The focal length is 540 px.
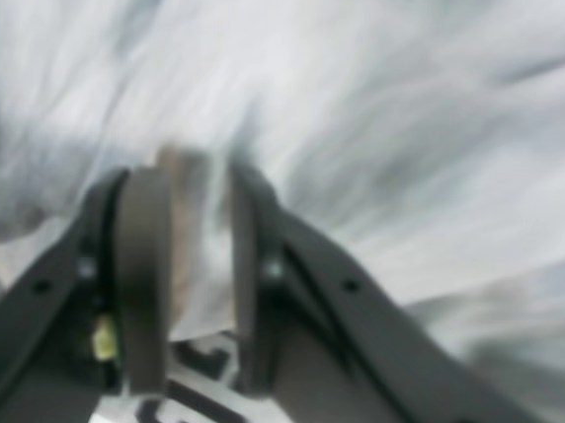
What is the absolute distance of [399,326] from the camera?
75mm

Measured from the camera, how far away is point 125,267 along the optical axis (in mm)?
86

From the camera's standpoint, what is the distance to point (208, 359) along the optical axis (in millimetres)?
172

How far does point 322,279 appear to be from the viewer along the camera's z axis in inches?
3.26

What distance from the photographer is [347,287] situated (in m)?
0.083

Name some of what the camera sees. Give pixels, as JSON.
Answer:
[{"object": "T-shirt", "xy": [454, 176]}]
